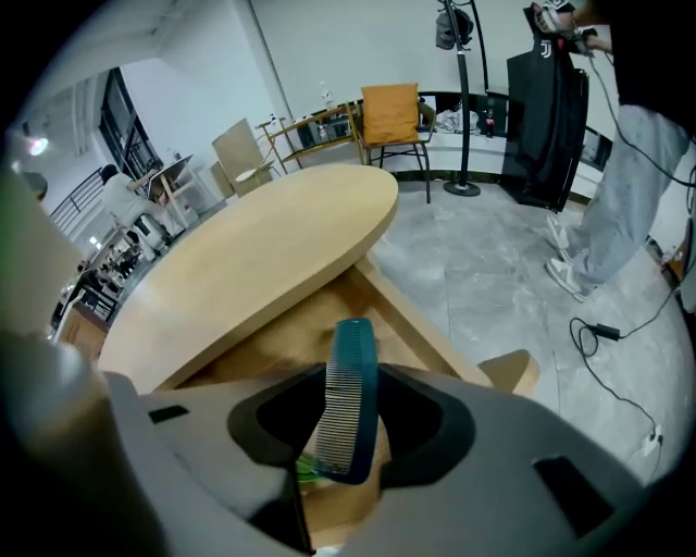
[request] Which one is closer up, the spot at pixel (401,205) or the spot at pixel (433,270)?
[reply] spot at pixel (433,270)
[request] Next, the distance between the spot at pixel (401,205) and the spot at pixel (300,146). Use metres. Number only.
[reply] 1.3
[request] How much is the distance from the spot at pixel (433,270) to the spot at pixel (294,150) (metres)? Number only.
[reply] 1.6
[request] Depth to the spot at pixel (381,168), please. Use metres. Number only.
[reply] 1.2
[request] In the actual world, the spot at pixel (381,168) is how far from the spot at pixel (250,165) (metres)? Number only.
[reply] 1.4
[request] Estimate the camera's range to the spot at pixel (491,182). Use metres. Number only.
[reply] 1.1
